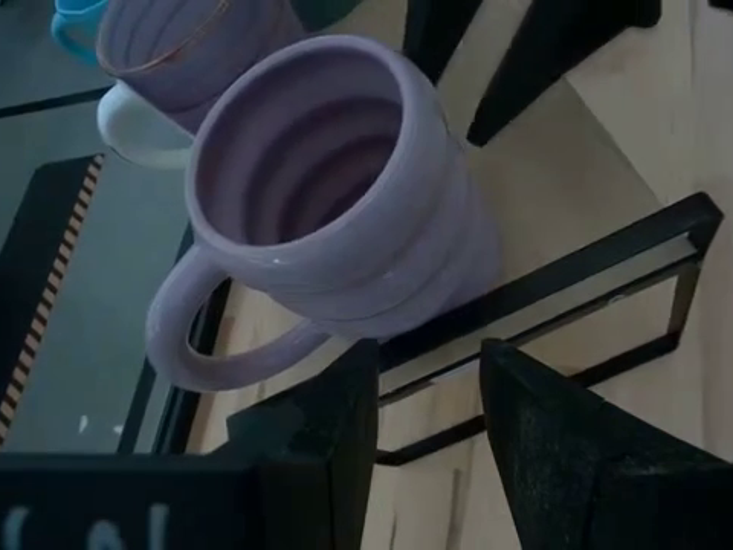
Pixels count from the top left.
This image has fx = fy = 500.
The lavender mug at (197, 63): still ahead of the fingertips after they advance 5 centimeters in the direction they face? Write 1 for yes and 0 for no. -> 1
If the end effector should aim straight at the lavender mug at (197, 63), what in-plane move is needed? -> left by 9.0 centimeters; up by 7.0 centimeters
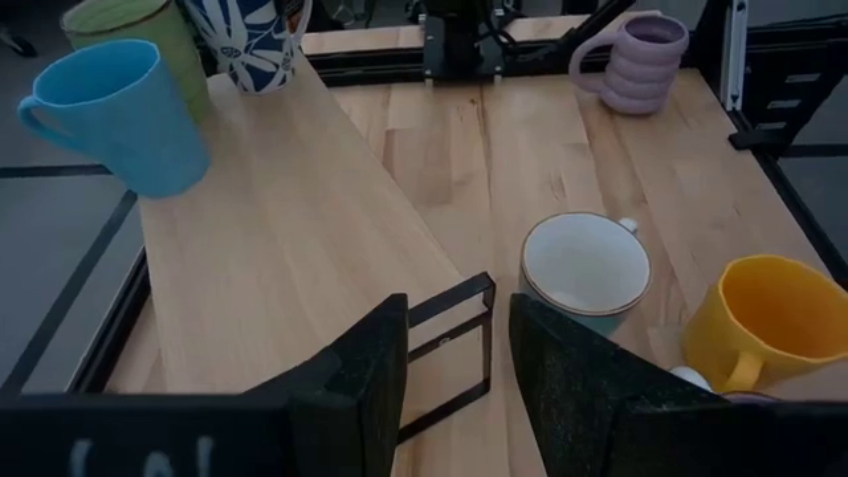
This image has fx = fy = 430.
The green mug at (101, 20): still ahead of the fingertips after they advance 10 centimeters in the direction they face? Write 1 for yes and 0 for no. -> 1
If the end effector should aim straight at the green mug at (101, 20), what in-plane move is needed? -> left by 28.0 centimeters; up by 10.8 centimeters
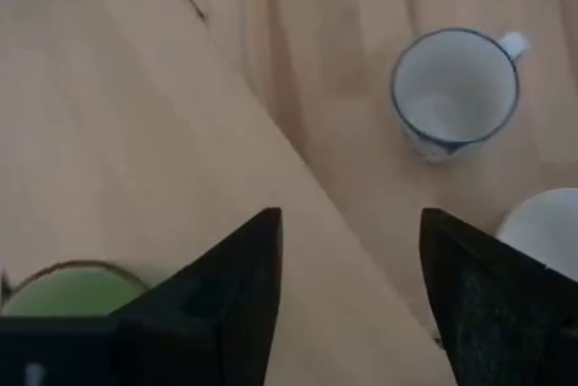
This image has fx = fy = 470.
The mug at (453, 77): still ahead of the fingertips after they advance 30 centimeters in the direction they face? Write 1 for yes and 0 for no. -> 0
